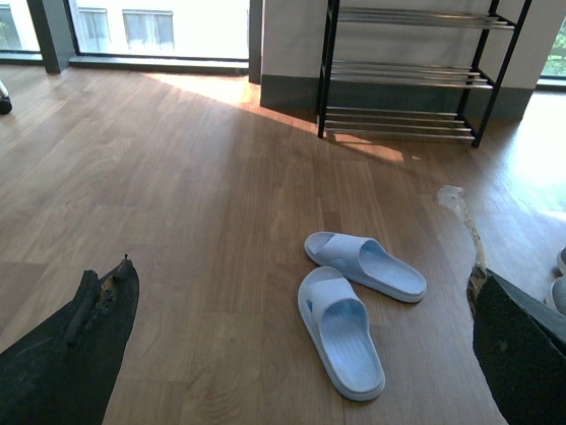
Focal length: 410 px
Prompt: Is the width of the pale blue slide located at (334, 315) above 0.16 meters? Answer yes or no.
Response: No

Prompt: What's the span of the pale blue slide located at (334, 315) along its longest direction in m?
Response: 0.228

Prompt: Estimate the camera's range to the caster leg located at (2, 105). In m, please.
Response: 1.416

